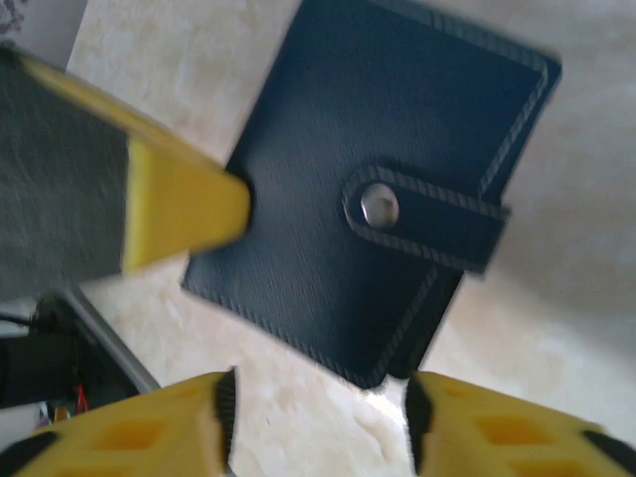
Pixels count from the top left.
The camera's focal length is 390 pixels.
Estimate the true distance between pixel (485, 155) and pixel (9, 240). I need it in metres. approx 0.116 metres
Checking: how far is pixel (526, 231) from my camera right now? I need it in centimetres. 17.4 centimetres or so.
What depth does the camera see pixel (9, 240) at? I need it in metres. It's 0.087 metres away.
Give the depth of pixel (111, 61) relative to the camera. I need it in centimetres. Maybe 41.4 centimetres.
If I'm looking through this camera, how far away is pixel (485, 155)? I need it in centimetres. Around 10.1 centimetres.
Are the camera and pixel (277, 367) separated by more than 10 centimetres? Yes
